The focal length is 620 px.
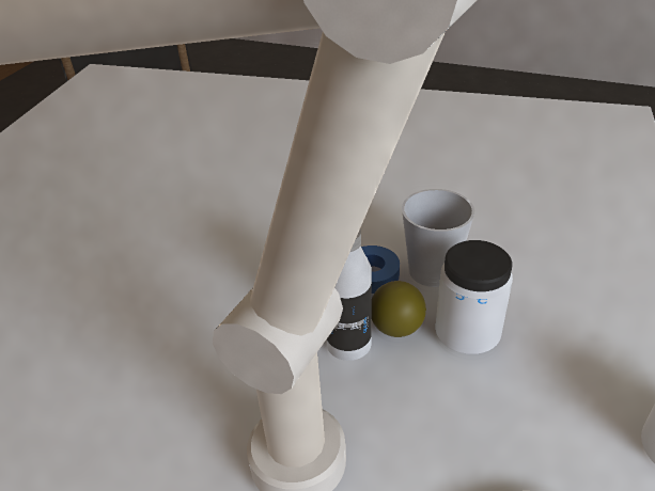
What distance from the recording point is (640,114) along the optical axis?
1043mm

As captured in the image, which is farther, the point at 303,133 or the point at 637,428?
the point at 637,428

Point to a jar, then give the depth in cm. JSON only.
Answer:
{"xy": [473, 296], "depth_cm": 59.4}

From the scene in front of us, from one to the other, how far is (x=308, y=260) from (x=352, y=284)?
0.772ft

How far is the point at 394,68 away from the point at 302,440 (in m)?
0.335

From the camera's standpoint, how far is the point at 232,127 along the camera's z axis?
41.88 inches

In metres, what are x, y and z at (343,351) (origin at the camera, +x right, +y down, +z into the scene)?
(0.017, 0.111, 0.645)

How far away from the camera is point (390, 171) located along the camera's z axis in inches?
36.90

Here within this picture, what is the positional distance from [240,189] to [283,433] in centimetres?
49.4

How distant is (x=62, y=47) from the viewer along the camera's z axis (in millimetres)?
352

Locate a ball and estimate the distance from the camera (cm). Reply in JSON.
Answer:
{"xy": [398, 309], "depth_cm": 63.6}

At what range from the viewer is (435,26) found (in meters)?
0.225

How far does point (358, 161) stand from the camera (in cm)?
30.0

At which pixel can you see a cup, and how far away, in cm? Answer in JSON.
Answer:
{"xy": [430, 240], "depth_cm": 68.0}

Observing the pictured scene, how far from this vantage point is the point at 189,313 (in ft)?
2.362

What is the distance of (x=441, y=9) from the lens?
0.723ft

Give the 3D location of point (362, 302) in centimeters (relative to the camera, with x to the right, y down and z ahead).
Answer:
(3.5, 5.6, 60.6)

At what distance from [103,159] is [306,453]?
66.7 centimetres
